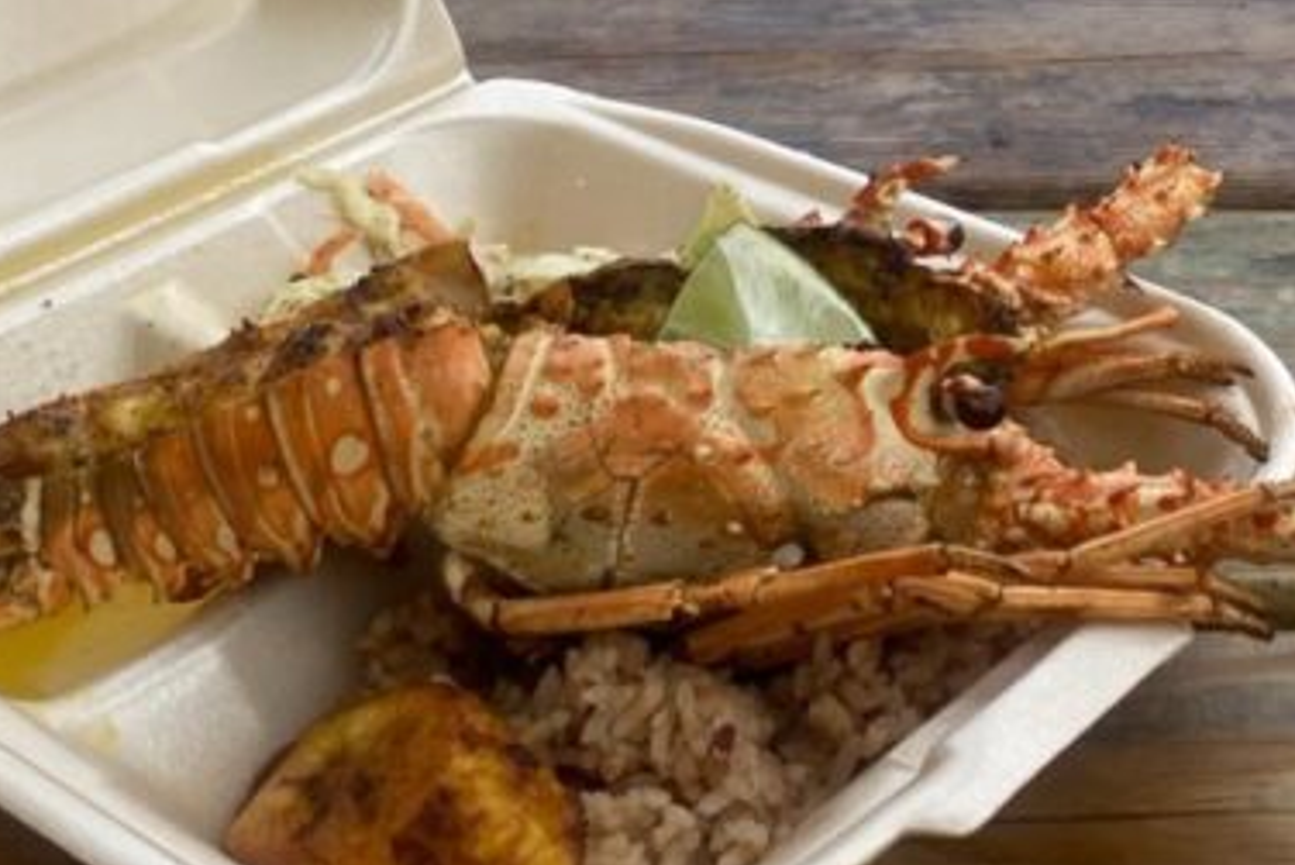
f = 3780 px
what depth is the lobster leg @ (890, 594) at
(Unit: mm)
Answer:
581 mm or so.
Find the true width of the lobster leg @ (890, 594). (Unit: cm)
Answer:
Close to 1.1 cm.
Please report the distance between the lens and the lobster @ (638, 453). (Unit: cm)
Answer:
Approximately 59.8 cm.
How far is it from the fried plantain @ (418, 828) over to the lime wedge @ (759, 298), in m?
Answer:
Estimated: 0.116 m.
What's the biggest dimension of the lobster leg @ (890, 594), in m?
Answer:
I'd say 0.117 m.
